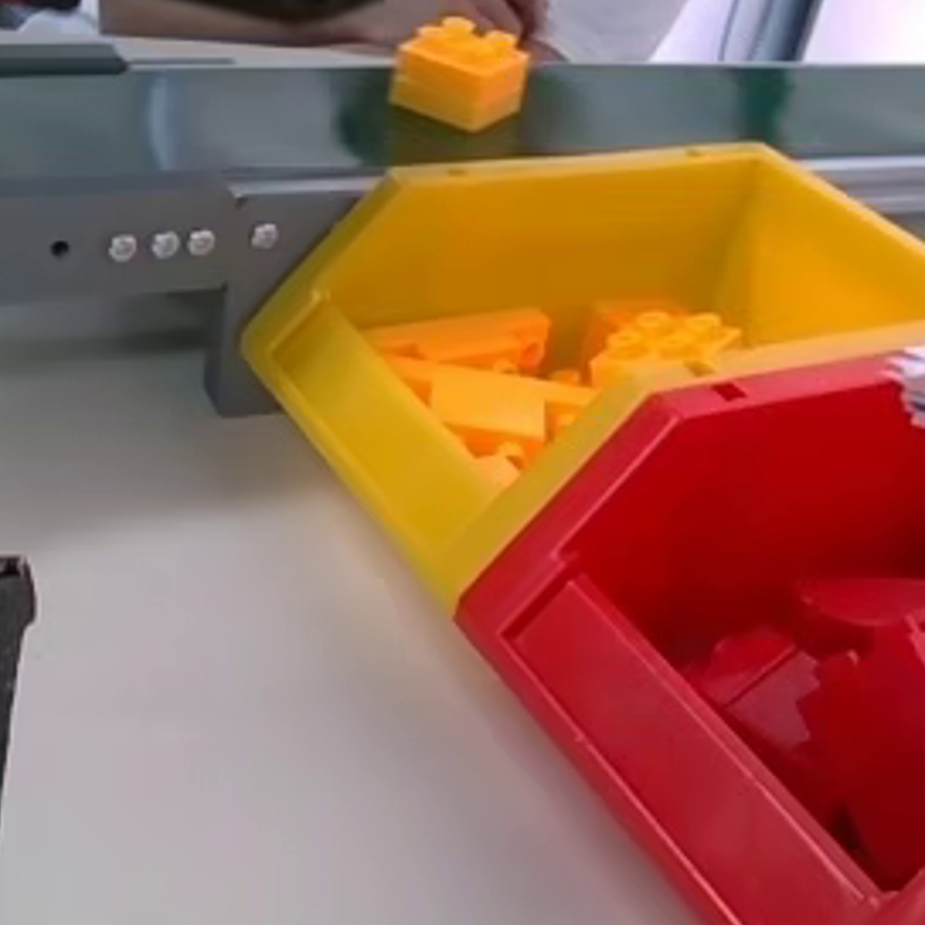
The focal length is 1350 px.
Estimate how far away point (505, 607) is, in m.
0.283
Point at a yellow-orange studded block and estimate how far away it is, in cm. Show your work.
Pixel: (464, 79)
Endpoints: (399, 52), (522, 93)
Span in the image = √((522 − 399)² + (93 − 52)²) = 130 px
Physical span ≈ 4.2 cm
Distance from the camera = focal length × physical span ÷ span in the image = 1350 × 4.2 ÷ 130 = 43.6 cm
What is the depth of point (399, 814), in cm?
27.8
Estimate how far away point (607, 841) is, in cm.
27.9
